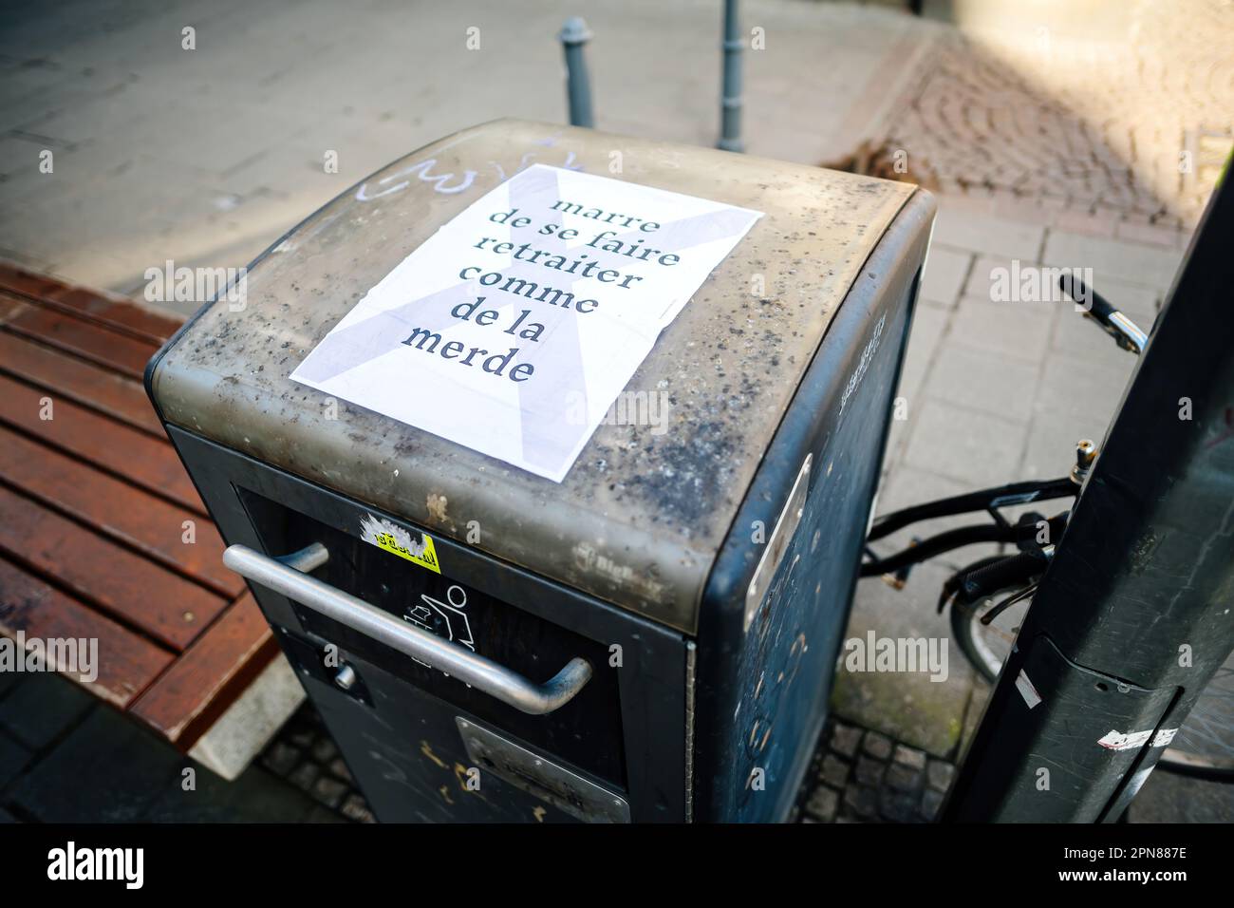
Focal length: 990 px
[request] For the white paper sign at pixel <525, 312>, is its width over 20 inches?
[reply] Nope
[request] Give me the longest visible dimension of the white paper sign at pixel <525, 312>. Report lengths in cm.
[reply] I'd say 49.1 centimetres.
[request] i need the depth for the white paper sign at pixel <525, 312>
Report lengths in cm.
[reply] It's about 103.2 centimetres away.
